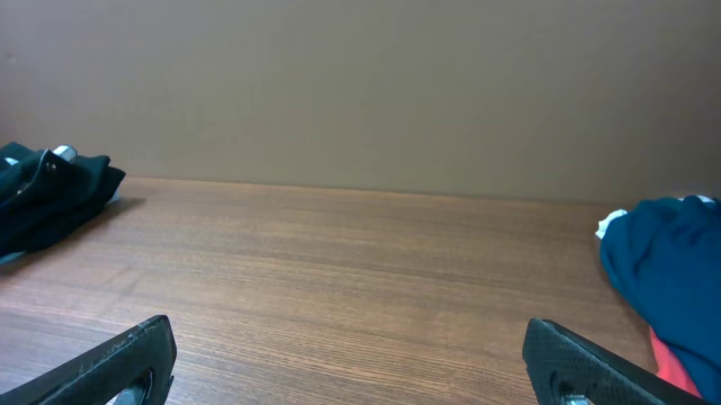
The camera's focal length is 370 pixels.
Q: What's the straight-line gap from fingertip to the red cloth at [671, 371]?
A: approximately 0.335 metres
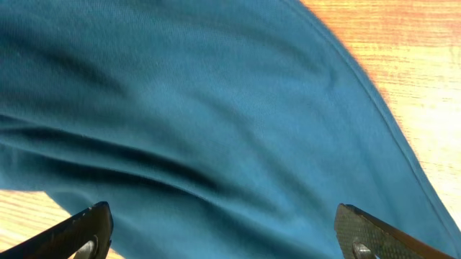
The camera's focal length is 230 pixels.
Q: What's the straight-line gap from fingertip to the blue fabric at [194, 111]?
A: approximately 0.107 metres
